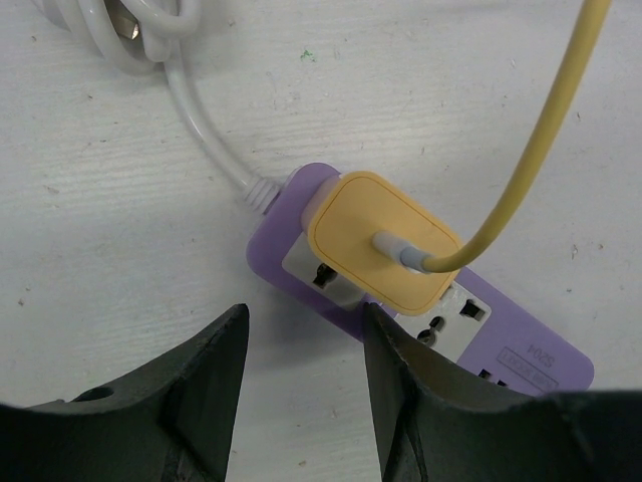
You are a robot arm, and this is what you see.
1. To push the yellow plug located at (355, 206) away from the purple socket strip located at (518, 351), should I put my hand on the left or right side of the yellow plug located at (355, 206), as seen from the camera?
right
2. Which direction would be a mistaken instruction for sliding from the purple socket strip located at (518, 351) over to the yellow plug located at (355, 206) in this image, right or left?
right
